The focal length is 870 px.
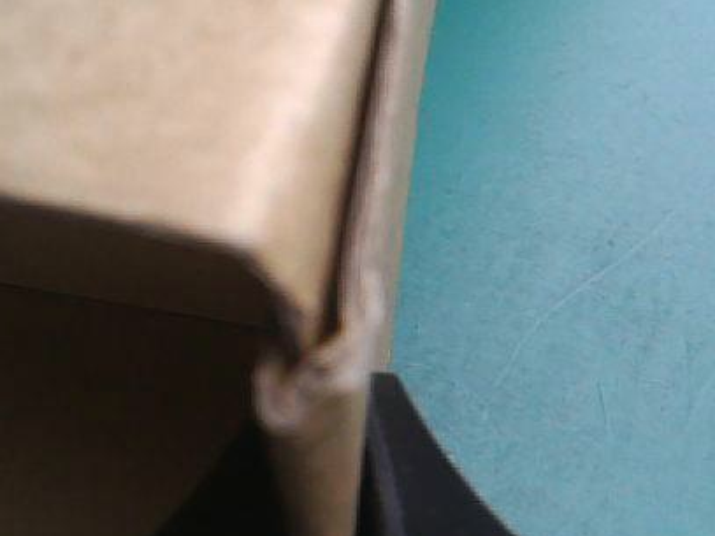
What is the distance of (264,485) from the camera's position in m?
0.090

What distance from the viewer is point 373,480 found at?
93 mm

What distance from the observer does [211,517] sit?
8.4 centimetres

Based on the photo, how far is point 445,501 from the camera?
8.9 cm

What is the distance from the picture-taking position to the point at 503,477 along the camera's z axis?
246mm
